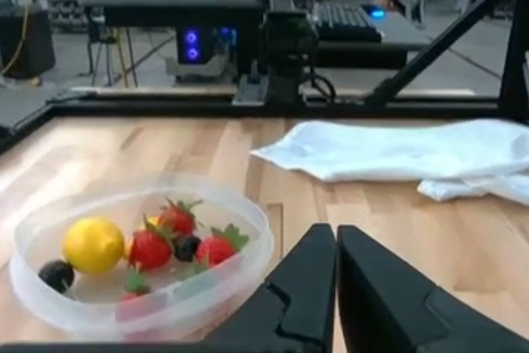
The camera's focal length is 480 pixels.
In 3D, how far are the fingertips from the dark berry seen at 61,273? A rough figure will do.
Answer:
317 millimetres
Tell me whether the jaws would still fall short of the yellow lemon seen at 95,242 once pushed 100 millimetres along their axis.
Answer:
yep
does the tool need to go right to center on the yellow lemon seen at 95,242
Answer:
nope
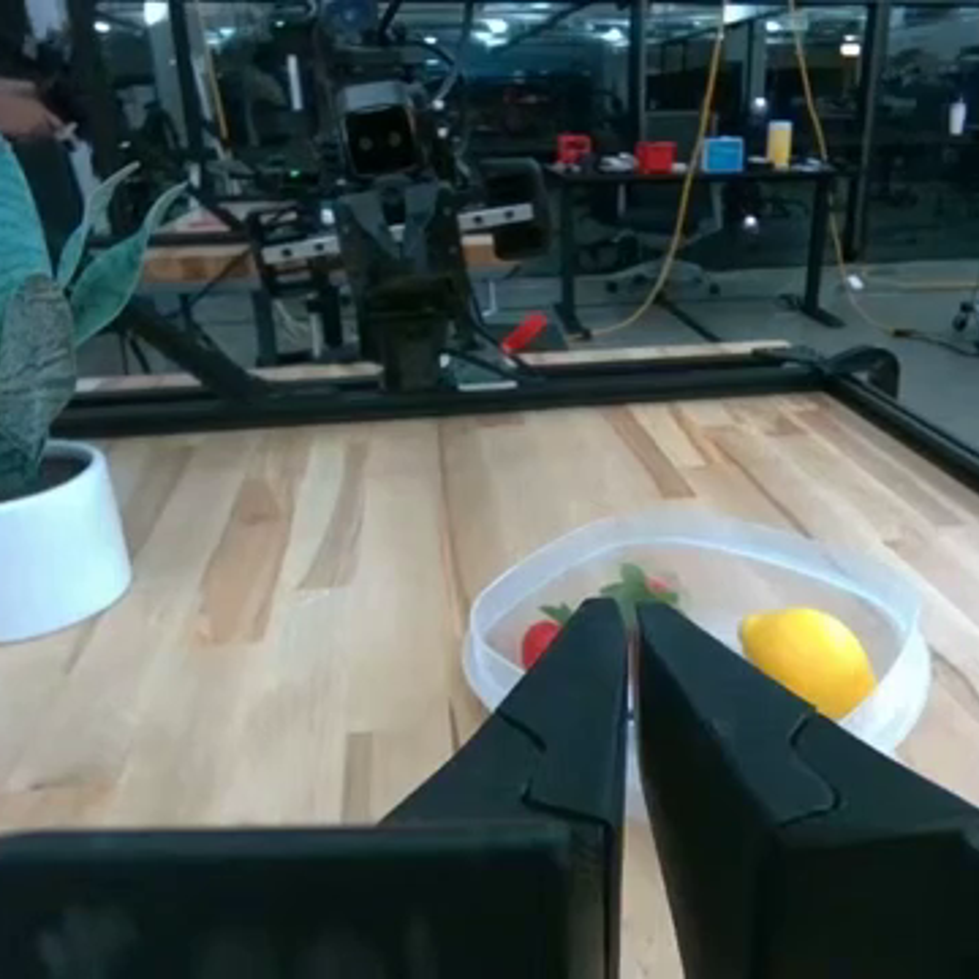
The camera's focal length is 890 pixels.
In 3D, how far are the fingertips from the smooth white round pot seen at 14,561? A rough figure will do.
Answer:
420 millimetres
Tell me whether the jaws would still fall short of the yellow lemon seen at 800,643 once pushed 110 millimetres along their axis.
Answer:
yep
does the tool need to go right to center on the yellow lemon seen at 800,643
Answer:
yep
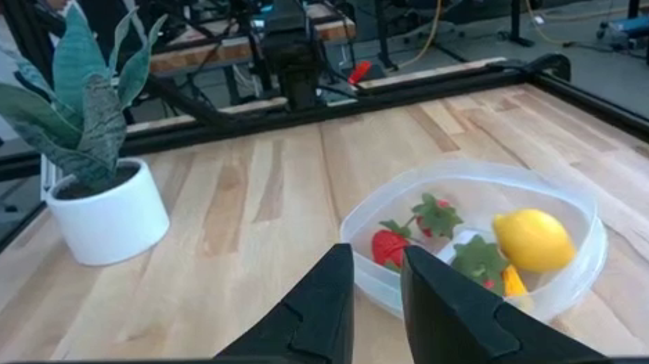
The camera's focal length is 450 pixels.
In 3D, how far are the fingertips from the green spiky-leaved plant seen at 68,123? A rough figure will do.
Answer:
390 millimetres
Tell me whether the jaws would still fall short of the small red strawberry seen at 389,238 once pushed 130 millimetres along their axis.
Answer:
yep
does the tool need to go right to center on the smooth white round pot seen at 115,222
Answer:
nope
